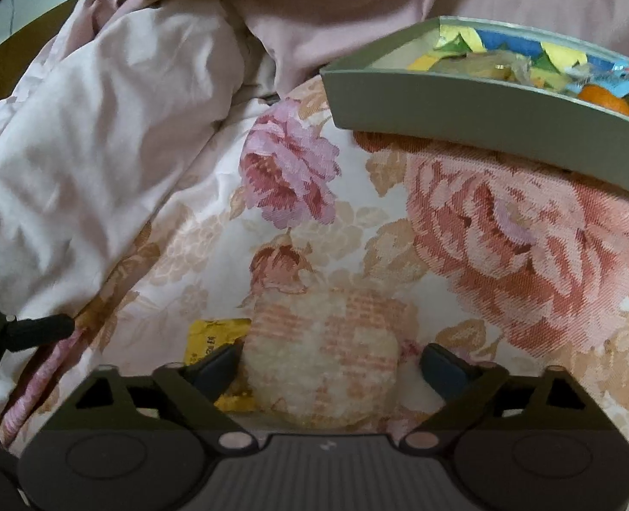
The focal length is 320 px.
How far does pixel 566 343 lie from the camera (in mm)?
118

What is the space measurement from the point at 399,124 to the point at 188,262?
0.19 m

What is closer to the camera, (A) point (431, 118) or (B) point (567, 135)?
(B) point (567, 135)

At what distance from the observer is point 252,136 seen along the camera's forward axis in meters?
0.24

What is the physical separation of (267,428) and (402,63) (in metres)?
0.27

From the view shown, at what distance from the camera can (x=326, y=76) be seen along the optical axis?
0.474ft

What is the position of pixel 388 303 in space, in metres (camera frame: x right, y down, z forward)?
(0.040, 0.026, 0.170)

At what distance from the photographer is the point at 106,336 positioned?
19.8 cm

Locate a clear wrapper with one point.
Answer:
[325, 355]

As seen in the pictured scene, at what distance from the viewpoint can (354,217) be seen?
0.675ft

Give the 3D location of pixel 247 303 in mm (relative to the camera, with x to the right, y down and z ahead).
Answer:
(-42, 30, 194)

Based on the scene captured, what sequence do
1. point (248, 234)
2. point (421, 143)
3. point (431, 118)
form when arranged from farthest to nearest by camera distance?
point (248, 234), point (421, 143), point (431, 118)

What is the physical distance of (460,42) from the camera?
259 mm

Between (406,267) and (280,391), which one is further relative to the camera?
(406,267)

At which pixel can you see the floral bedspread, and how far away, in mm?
[518,252], 147 mm

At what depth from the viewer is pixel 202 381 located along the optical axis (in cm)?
9.8

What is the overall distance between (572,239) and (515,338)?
6.2cm

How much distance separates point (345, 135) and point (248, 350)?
0.466 feet

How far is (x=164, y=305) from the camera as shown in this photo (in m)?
0.22

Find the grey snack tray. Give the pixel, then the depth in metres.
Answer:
(476, 115), 0.116 metres
